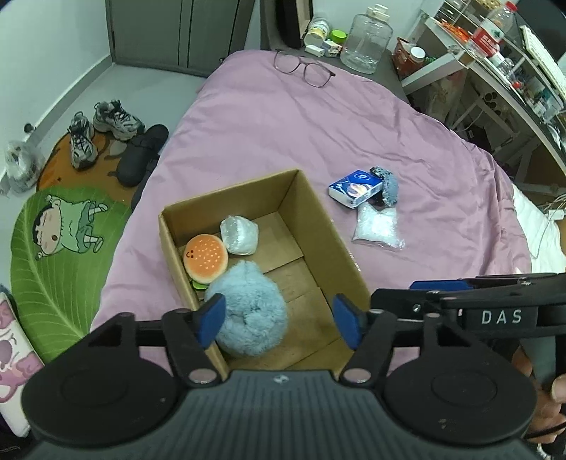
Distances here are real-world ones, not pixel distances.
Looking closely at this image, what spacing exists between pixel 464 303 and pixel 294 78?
54.0 centimetres

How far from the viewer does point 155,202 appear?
31.8 centimetres

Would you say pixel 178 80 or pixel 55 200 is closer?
pixel 55 200

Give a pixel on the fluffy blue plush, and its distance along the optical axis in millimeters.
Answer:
(248, 315), 241 millimeters

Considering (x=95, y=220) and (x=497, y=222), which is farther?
(x=95, y=220)

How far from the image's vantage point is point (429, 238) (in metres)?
0.403

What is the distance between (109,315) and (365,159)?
0.462 meters

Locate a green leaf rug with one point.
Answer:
(46, 248)

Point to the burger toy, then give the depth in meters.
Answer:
[205, 258], 0.272 meters

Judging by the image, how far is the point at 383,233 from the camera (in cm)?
36.7

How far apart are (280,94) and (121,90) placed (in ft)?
3.414

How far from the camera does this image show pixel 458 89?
28.45 inches

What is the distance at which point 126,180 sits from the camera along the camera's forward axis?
77.1 cm

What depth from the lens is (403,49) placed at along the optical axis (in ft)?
2.141

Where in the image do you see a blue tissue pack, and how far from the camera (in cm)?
(356, 188), 37.2 cm

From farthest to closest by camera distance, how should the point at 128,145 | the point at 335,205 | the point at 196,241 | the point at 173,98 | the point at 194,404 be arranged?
the point at 173,98 → the point at 128,145 → the point at 335,205 → the point at 196,241 → the point at 194,404

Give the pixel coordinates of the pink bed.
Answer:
(269,134)

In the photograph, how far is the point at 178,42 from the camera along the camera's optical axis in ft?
3.112

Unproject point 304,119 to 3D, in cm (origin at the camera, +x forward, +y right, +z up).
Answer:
(43.7, 4.3, 20.6)

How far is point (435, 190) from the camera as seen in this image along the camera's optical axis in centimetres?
45.9

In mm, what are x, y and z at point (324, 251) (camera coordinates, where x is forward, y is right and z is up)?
(290, 49, -17)

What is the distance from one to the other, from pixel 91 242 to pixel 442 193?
968 mm
